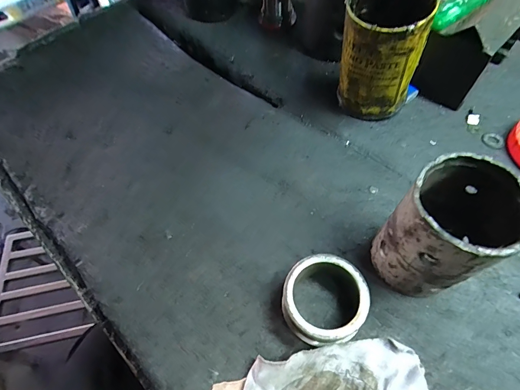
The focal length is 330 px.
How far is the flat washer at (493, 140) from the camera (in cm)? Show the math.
Edge pixels: (481, 136), (504, 144)
Physical size ≈ 2.5 cm
Size in the image = √((504 − 481)² + (144 − 136)²) = 24 px
Distance = focal length × physical size / size in the image = 330 × 2.5 / 24 = 34.4 cm
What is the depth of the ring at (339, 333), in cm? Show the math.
Edge pixels: (325, 253), (325, 345)
Physical size ≈ 7.0 cm
Size in the image = 345 − 253 = 92 px
Distance = focal length × physical size / size in the image = 330 × 7.0 / 92 = 25.1 cm
